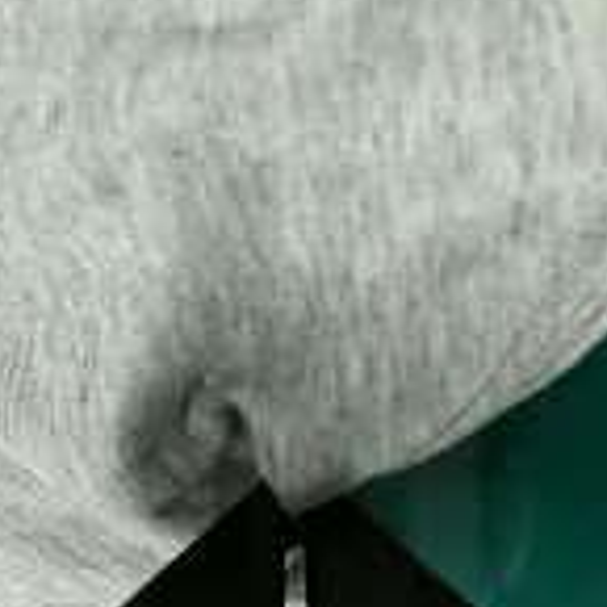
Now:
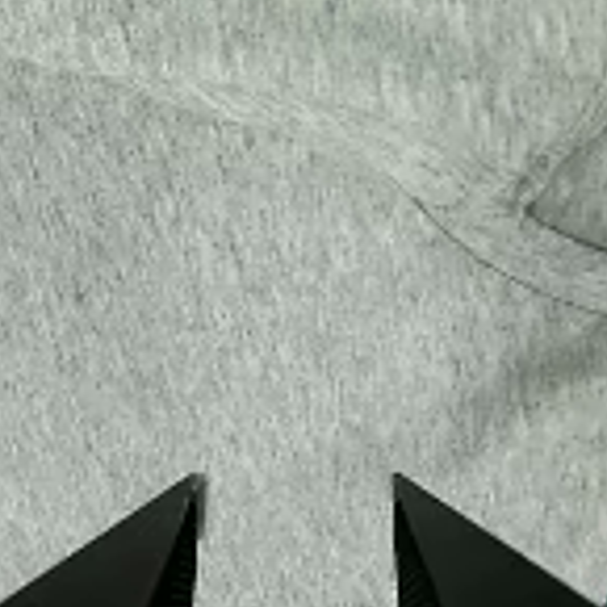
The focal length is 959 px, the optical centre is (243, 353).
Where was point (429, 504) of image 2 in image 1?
on the gripper
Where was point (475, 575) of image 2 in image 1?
on the gripper
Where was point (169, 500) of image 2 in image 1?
on the gripper
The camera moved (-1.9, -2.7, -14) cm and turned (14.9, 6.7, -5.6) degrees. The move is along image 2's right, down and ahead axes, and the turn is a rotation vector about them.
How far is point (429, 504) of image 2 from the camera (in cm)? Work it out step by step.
Match in image 1: it moves with the camera, so can't triangulate
Depth ~ 15.1 cm
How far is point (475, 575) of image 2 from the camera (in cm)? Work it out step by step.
Match in image 1: it moves with the camera, so can't triangulate
Depth ~ 12.4 cm
